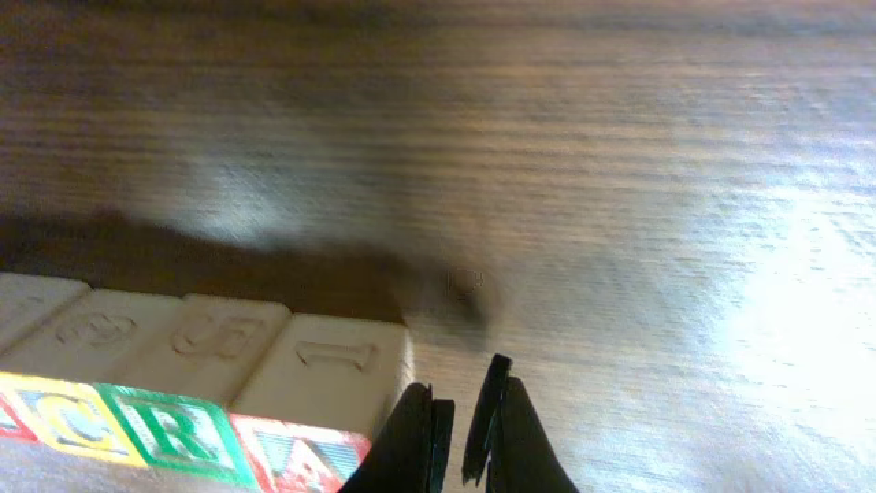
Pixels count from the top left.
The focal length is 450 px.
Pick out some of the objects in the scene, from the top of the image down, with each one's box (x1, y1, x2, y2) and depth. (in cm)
1. wooden alphabet block: [0, 273, 89, 353]; 11.6 cm
2. wooden alphabet block: [0, 290, 182, 382]; 10.5 cm
3. wooden alphabet block: [112, 294, 290, 404]; 9.9 cm
4. wooden alphabet block: [231, 314, 407, 438]; 9.4 cm
5. wooden alphabet block: [0, 374, 146, 467]; 10.2 cm
6. wooden alphabet block: [99, 385, 256, 486]; 9.5 cm
7. wooden alphabet block: [230, 415, 371, 493]; 9.1 cm

